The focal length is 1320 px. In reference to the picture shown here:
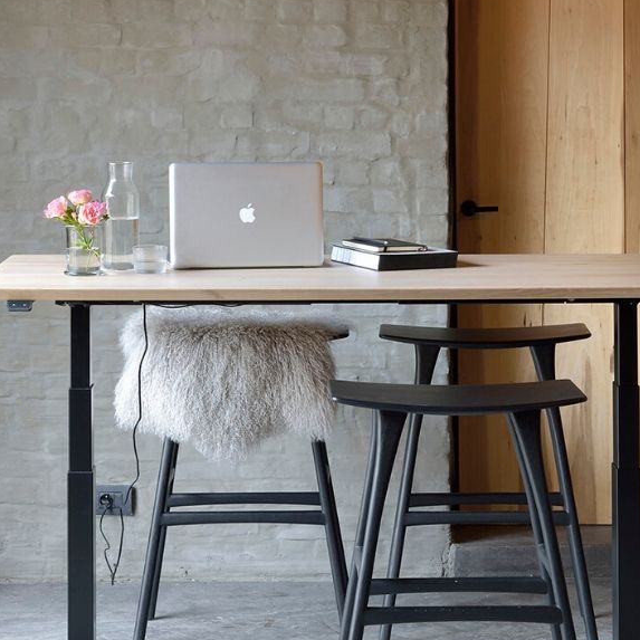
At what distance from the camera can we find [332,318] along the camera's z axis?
129 inches

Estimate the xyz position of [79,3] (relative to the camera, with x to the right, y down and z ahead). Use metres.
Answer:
(-0.69, -0.91, 3.80)

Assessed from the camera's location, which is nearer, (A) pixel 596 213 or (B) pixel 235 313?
(B) pixel 235 313

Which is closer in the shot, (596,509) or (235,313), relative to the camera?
(235,313)

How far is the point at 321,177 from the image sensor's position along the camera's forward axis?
9.83ft

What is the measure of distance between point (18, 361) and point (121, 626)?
33.7 inches

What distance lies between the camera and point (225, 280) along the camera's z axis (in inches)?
110

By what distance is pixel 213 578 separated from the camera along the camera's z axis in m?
3.94

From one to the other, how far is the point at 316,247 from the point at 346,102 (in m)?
0.94

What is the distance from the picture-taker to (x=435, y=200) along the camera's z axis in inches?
150

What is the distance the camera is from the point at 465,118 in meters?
3.97

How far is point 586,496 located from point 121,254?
1.81 meters

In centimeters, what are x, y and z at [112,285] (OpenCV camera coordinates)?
(-42, -7, 271)

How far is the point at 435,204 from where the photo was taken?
150 inches

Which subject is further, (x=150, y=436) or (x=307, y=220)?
(x=150, y=436)

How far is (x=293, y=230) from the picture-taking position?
2.98 m

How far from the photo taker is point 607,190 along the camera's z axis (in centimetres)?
399

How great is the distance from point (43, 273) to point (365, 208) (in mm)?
1181

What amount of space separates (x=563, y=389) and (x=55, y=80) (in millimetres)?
1892

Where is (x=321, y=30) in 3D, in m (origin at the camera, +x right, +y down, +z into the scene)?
(0.00, -0.84, 3.80)

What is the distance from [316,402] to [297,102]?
3.70ft
